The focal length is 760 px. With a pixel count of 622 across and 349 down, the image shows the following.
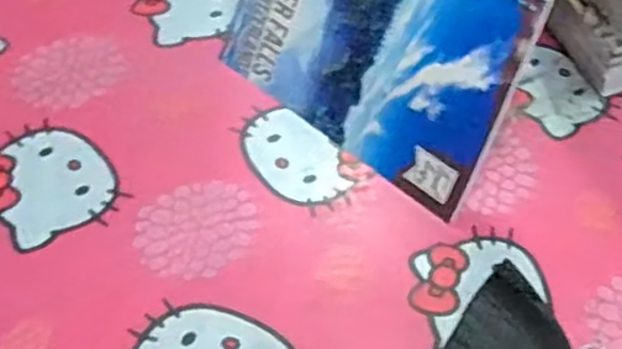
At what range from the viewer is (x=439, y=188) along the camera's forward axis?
1.446 feet

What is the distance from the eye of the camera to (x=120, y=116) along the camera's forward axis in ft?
1.649

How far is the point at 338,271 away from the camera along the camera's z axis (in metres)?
0.431

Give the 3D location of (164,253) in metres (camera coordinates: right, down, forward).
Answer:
(-0.079, 0.043, 0.447)

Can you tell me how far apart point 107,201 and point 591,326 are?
28.3cm

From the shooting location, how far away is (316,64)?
0.476m

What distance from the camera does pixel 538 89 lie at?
49.6 cm

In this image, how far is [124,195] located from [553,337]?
25.6 centimetres

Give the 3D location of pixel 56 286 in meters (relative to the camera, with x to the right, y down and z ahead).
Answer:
(-0.133, 0.059, 0.439)

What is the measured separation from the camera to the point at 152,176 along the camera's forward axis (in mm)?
475

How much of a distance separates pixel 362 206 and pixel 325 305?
0.064 meters

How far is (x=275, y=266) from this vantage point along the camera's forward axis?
43.8cm

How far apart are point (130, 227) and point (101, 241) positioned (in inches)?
0.64

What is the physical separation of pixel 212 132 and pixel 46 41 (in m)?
0.145

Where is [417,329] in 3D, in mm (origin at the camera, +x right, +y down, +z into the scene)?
(58, 82, 408)

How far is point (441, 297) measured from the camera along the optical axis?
1.369 feet

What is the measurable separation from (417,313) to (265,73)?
0.622 ft

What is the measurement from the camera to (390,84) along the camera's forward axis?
1.457ft
